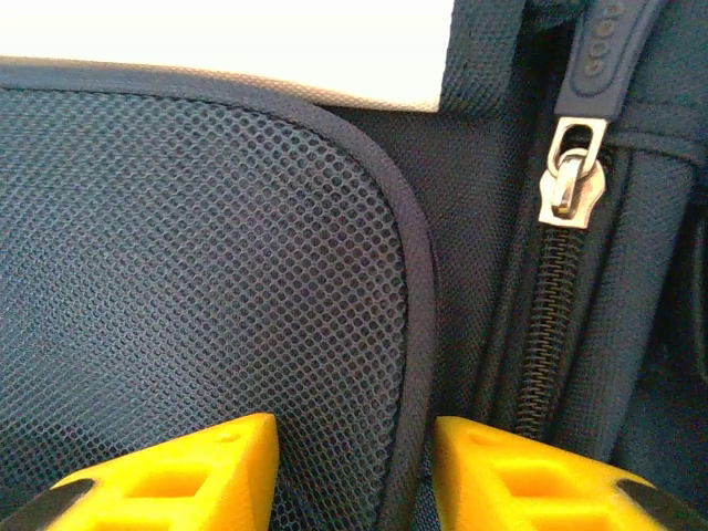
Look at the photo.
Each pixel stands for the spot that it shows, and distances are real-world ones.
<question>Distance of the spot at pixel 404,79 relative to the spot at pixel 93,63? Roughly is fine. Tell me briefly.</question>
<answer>Looks like 3 inches.</answer>
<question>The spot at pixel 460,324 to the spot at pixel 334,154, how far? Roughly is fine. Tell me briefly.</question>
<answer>About 2 inches.</answer>
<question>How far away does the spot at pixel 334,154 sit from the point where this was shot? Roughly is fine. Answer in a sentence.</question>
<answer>It's about 3 inches away.</answer>
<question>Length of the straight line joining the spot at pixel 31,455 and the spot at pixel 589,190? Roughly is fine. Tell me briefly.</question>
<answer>roughly 6 inches</answer>
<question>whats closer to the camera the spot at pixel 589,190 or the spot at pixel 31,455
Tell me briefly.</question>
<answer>Going with the spot at pixel 589,190.</answer>
